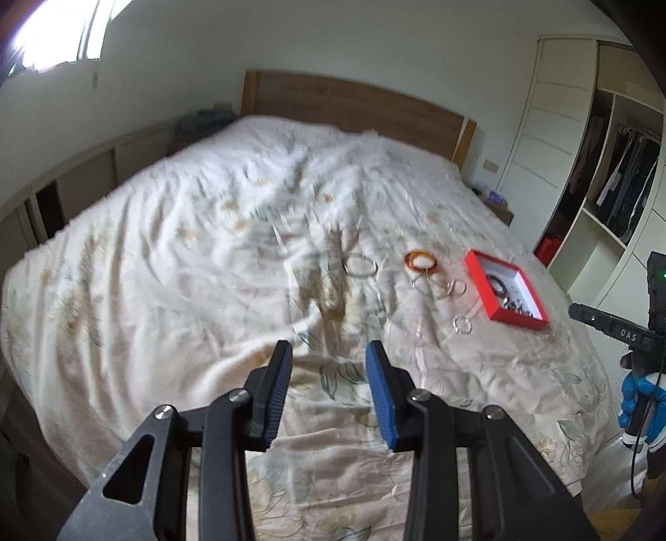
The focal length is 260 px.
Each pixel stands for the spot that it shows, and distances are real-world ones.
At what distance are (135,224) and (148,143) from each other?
1332 millimetres

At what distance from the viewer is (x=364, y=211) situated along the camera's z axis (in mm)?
693

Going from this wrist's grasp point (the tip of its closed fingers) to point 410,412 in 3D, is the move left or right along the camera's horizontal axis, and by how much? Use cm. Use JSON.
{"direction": "right", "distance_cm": 2.7}

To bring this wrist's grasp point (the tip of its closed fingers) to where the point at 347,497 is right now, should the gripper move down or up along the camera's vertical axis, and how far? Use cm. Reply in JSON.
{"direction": "down", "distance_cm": 17.3}

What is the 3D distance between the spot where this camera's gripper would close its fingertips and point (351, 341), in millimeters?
238

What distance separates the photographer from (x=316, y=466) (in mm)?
191

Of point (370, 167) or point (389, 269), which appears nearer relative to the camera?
point (389, 269)

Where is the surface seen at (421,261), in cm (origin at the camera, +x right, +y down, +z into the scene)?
(20.9, -4.2, 55.5)

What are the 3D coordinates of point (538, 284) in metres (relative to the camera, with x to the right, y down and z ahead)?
(0.642, 0.014, 0.595)

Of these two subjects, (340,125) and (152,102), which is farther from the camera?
(340,125)

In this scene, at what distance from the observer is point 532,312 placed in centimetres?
50.8

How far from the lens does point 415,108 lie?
5.142 feet

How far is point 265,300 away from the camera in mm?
363

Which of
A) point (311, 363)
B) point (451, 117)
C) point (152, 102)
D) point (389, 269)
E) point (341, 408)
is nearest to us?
point (341, 408)

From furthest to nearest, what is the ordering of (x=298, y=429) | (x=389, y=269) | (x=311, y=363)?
(x=389, y=269) → (x=311, y=363) → (x=298, y=429)

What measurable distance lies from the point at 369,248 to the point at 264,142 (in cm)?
101.1

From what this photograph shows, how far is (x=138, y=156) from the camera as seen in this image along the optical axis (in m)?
1.15

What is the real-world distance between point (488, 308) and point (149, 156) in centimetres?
195.4

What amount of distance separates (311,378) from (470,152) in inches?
90.94

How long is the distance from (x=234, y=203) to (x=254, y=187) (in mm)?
128

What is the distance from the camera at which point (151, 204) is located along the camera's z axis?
1.717ft

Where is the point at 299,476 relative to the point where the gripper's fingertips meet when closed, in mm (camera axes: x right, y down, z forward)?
(-27, 141, 48)

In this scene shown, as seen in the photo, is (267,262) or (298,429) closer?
(298,429)

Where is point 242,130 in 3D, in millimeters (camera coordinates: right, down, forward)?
(-531, -911, 1298)

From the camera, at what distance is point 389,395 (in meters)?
0.08

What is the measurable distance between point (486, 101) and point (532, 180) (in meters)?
0.77

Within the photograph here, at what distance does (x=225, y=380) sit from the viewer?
26.2 cm
